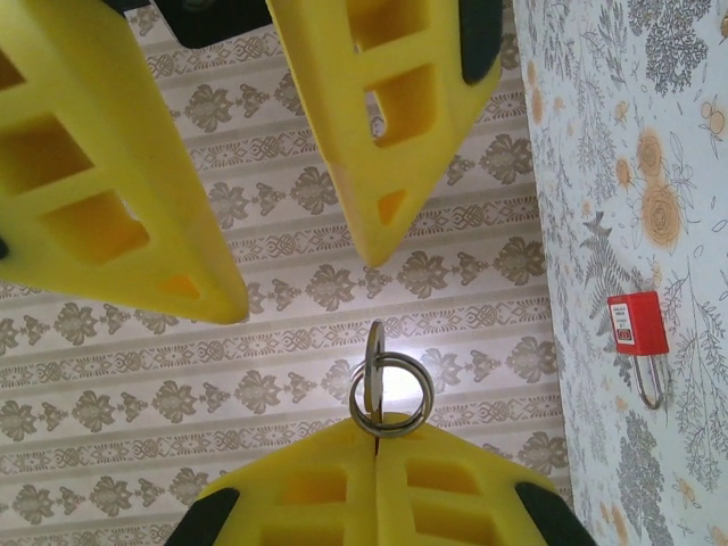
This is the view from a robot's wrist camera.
Question: What distance separates the small pale label located at column 625, row 328 from the camera (cm)? A rough figure will do.
Answer: 33 centimetres.

Question: In terms of depth, which comes first from the camera: the floral table located at column 683, row 479 or the point at column 214, row 479?
Answer: The floral table located at column 683, row 479.

Question: For this image, determine the depth of the point at column 698, row 171. Give it in cm. A rough figure will do.
Answer: 25 centimetres.

Question: Please tell me the depth of the point at column 407, row 109 as seen from the camera. Give it in cm. A rough figure will do.
Answer: 7 centimetres.

Question: How far does the point at column 703, row 355 lie from the point of view of this shot (cm)? A rough figure will do.
Answer: 27 centimetres.

Question: At what distance from the camera does the point at column 222, row 354 appear (cm)? A rough figure will do.
Answer: 67 centimetres.

Question: How far is the point at column 321, row 411 away from the point at column 698, row 171 (cm)? A rough figure will do.
Answer: 56 centimetres.

Question: please estimate depth for the point at column 150, row 134
Give it in cm. A rough figure will do.
Answer: 7 centimetres.

